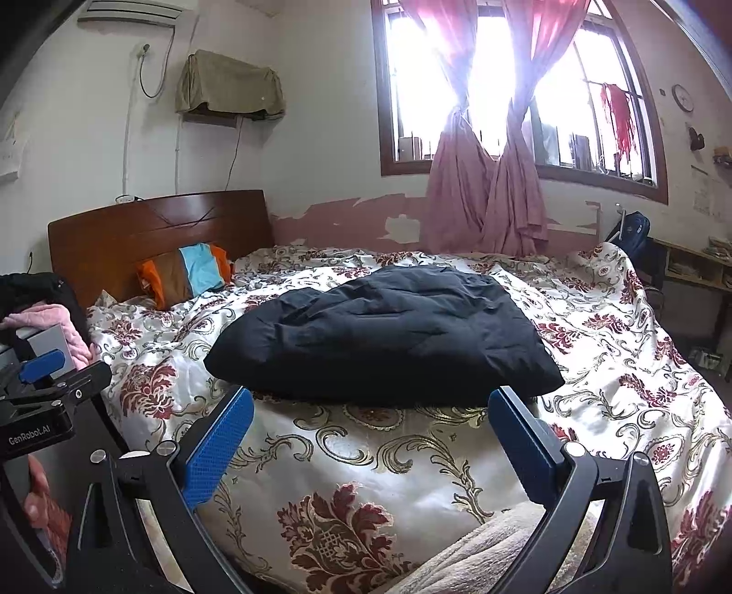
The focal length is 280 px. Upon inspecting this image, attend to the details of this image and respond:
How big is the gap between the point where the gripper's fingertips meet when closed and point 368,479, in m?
0.19

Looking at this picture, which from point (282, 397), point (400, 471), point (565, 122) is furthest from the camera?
point (565, 122)

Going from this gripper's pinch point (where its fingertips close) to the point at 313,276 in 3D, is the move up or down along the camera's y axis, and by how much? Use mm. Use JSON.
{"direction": "up", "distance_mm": 152}

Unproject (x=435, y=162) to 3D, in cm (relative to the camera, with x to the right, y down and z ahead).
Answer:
(36.5, -79.9, 134.6)

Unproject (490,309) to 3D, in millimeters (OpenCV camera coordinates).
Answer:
(198, -1, 425)

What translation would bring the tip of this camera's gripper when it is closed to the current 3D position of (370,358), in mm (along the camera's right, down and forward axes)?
(2, 25, 222)

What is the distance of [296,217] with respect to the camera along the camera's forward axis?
183.6 centimetres

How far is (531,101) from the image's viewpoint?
1020 mm

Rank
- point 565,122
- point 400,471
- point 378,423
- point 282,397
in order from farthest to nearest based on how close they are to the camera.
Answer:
point 565,122 → point 282,397 → point 378,423 → point 400,471

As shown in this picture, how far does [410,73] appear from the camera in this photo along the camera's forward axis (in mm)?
1243

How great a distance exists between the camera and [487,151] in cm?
124.8

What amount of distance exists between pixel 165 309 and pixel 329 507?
1099 millimetres

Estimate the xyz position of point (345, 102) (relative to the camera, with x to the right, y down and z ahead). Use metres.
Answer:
(-0.144, -1.319, 1.431)

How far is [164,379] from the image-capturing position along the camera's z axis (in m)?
0.43

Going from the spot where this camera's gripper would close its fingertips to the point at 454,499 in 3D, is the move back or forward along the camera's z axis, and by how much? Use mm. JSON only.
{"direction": "forward", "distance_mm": 99}

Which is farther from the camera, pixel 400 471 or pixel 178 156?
pixel 178 156

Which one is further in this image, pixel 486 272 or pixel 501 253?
pixel 501 253

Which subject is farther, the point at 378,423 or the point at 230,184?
the point at 230,184

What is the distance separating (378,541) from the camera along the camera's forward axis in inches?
8.10

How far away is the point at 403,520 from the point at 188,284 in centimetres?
125.1

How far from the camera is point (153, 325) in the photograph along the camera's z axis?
0.78m

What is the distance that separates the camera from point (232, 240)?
5.126ft

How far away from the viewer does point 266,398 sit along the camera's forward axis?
0.39 metres

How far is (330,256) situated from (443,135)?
912 millimetres

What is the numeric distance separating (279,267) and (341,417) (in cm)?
132.2

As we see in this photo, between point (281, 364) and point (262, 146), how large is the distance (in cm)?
199.6

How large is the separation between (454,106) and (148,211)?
5.633ft
